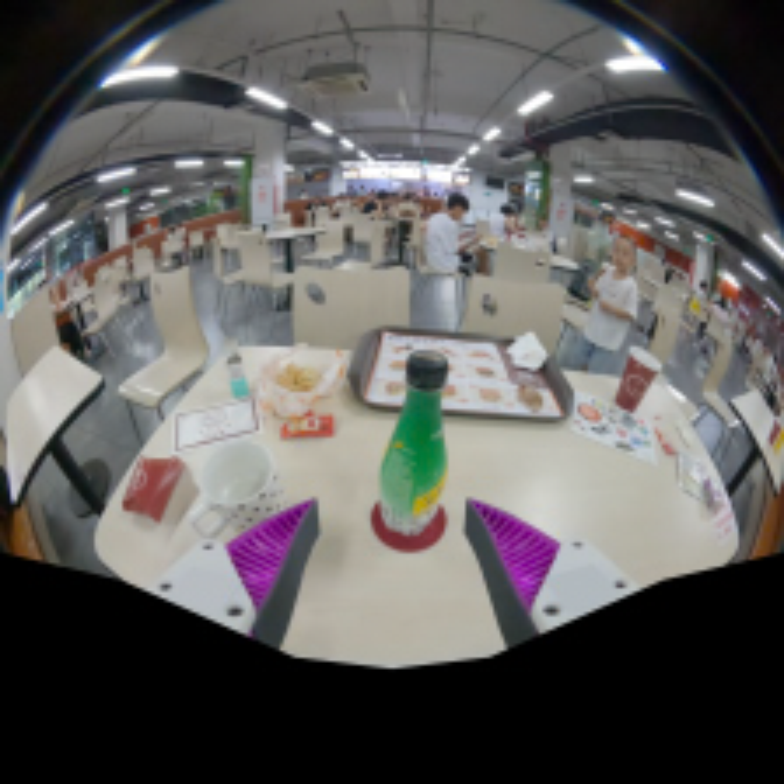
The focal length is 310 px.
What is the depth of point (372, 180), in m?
6.02
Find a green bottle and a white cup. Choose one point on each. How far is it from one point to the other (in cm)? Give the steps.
Green bottle: at (414, 460), depth ≈ 23.0 cm
White cup: at (239, 484), depth ≈ 33.9 cm
Offset in the image plane ≈ 22.1 cm
Depth offset = 33.9 − 23.0 = 10.9 cm
Straight-line distance = √(offset in the image plane² + depth offset²) = √(22.1² + 10.9²) = 24.6 cm
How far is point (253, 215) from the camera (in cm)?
503.1
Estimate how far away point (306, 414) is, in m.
0.48
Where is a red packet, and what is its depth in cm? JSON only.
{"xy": [152, 488], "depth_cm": 29.0}
